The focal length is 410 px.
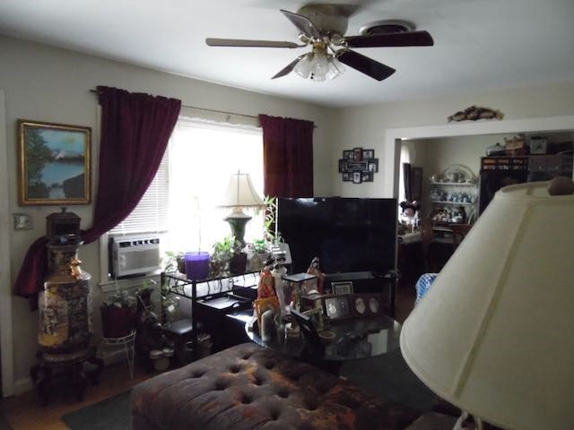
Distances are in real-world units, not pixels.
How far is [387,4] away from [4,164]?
2.65 m

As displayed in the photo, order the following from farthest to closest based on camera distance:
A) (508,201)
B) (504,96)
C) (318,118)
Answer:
(318,118) > (504,96) > (508,201)

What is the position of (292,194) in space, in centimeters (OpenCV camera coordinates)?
(7, -24, 489)

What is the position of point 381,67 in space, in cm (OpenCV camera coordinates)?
(56, -88, 245)

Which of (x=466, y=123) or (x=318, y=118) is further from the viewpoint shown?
(x=318, y=118)

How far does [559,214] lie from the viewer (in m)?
0.47

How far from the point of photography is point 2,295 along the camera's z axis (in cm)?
284

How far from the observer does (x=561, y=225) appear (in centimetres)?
47

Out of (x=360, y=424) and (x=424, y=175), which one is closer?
(x=360, y=424)

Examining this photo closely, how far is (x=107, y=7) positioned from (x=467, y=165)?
628cm

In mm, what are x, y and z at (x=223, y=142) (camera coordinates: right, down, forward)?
(-648, -740, 4219)

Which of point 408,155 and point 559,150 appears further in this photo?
point 408,155

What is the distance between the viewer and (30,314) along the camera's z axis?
2.99m

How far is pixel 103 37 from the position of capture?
2777 mm

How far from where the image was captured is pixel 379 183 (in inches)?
201

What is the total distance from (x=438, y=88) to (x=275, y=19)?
2362 mm

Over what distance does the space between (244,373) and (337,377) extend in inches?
18.9

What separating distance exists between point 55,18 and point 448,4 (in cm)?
228

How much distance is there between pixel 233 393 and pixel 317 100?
12.5ft

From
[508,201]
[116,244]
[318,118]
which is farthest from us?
[318,118]

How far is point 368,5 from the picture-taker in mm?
2244

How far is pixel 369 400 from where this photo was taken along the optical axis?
1.86 meters

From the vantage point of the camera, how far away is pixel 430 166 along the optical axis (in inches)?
296
